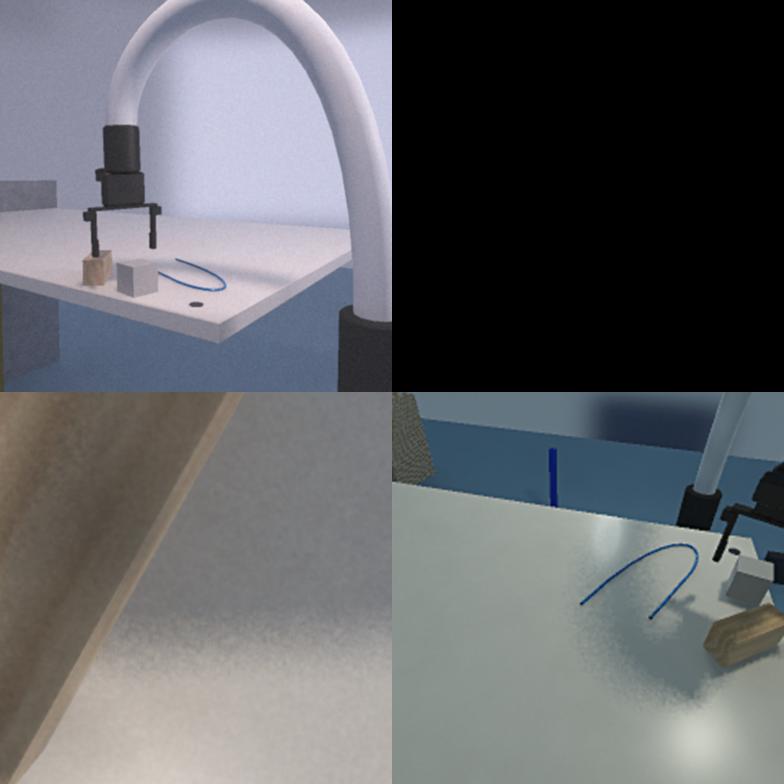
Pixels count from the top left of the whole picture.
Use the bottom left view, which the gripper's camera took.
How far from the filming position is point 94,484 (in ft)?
0.45

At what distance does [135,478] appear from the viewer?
136 mm

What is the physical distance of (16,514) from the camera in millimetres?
137

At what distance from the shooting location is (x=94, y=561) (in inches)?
5.39

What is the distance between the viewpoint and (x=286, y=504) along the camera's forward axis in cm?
18.2

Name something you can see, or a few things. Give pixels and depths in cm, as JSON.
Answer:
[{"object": "block", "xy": [37, 508], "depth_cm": 13.7}]

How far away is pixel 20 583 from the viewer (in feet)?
0.45

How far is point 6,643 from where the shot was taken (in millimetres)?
137

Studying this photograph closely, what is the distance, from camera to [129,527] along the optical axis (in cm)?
13.7
